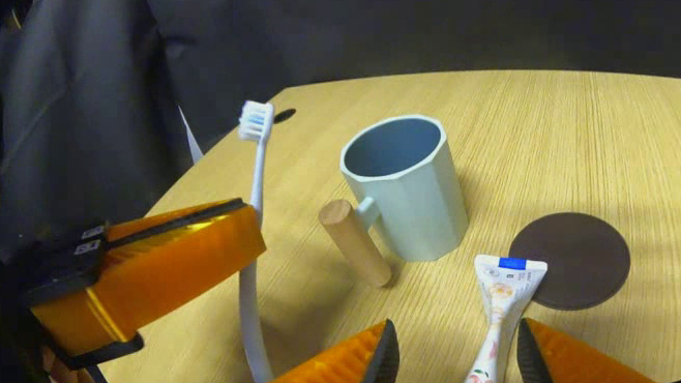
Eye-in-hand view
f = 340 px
**Need depth of the surface at (612, 167) from the camera. Roughly is fine.**
222 millimetres

**Is the surface at (407, 12) less than 200 millimetres away from where the picture was taken? (yes/no)**
no

**If I drew a straight line from the surface at (298, 171) to the surface at (194, 174), how long would it be? Roughly is fine.**
306 millimetres

**Tell me: the surface at (641, 308) or the surface at (298, 171), which is nearer the camera?**
the surface at (641, 308)

**Depth-wise, which is further back, the surface at (194, 174) or the surface at (583, 29)?**
the surface at (194, 174)

**For the log: distance between the surface at (407, 12) and the surface at (641, 308)? Roughly is fine.**
480 millimetres

